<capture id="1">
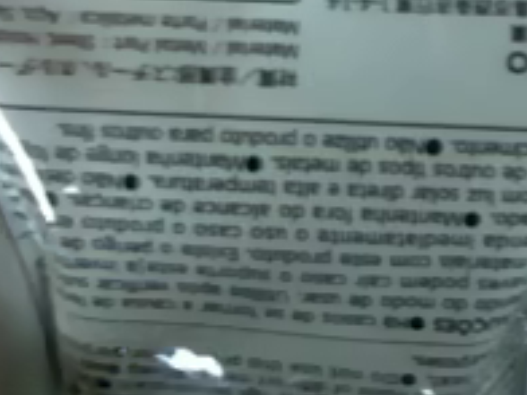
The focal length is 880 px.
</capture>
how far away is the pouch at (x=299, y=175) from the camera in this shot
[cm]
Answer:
about 7.3 cm
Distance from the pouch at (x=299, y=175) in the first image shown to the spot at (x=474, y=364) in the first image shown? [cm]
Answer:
about 2.4 cm
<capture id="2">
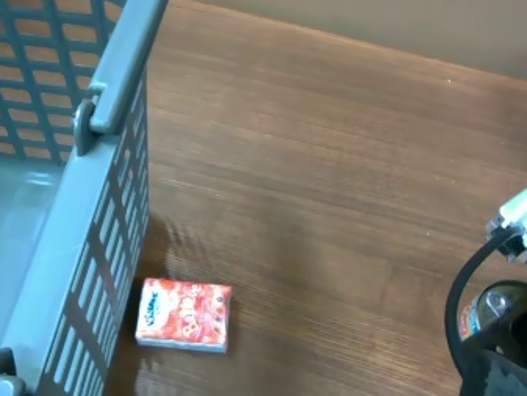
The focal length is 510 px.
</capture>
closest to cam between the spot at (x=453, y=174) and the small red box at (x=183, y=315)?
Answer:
the small red box at (x=183, y=315)
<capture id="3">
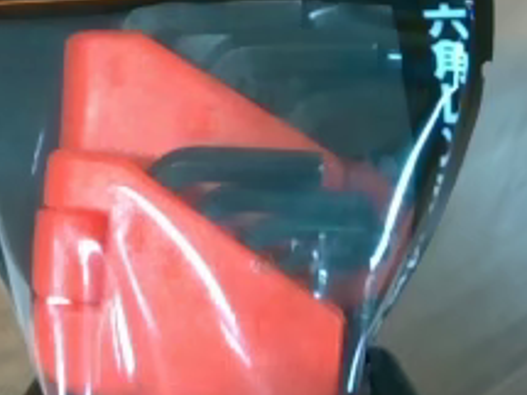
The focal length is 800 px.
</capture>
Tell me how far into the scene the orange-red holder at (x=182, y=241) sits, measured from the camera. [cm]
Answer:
about 8.5 cm
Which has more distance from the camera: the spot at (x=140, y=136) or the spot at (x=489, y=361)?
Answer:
the spot at (x=489, y=361)
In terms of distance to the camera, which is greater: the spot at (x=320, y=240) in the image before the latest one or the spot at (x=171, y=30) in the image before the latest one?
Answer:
the spot at (x=171, y=30) in the image before the latest one
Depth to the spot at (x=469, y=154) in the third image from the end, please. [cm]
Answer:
about 6.9 cm
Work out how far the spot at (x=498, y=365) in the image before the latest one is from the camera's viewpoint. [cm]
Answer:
about 8.9 cm
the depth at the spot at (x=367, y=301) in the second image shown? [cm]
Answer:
about 45.4 cm
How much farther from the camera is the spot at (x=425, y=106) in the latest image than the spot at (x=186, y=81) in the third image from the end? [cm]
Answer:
2.3 cm
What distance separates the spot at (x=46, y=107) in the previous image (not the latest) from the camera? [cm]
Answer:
about 39.1 cm
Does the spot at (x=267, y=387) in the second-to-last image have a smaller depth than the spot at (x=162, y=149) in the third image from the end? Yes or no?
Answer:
no
